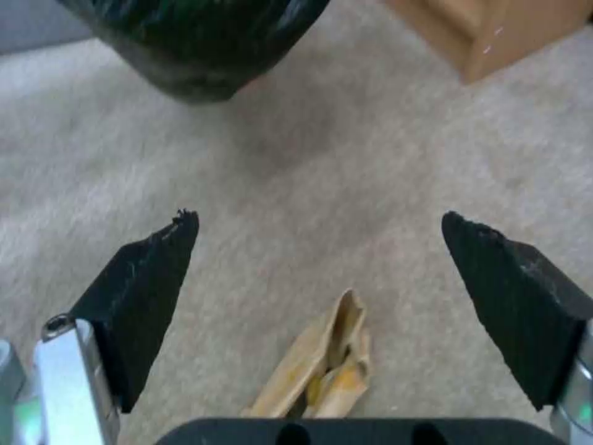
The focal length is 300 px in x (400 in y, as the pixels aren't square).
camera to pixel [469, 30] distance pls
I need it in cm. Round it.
46 centimeters

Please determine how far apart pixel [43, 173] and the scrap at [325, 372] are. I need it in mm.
410 millimeters

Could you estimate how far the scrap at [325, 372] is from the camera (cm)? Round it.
23 centimeters

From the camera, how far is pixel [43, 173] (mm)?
389 millimeters

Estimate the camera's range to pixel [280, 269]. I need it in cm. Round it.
32 centimeters

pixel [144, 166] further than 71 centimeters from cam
no

